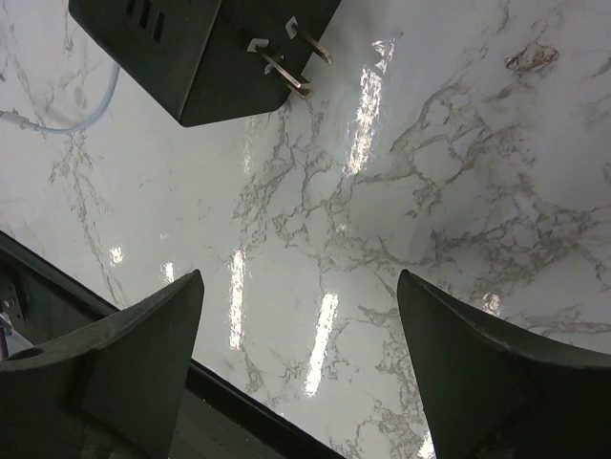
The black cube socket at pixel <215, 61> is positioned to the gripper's left.
